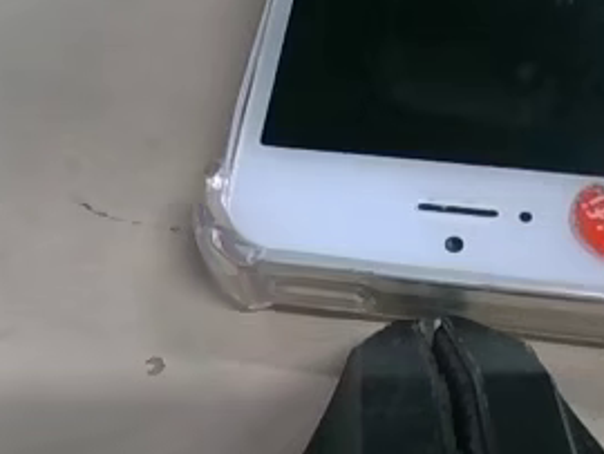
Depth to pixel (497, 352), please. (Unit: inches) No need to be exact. 4
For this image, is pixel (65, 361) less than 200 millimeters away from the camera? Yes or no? yes
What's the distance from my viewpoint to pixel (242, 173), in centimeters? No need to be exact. 11
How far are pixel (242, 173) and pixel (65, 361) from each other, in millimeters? 30
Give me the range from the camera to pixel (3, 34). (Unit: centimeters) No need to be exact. 13
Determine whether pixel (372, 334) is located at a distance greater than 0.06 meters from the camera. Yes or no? yes
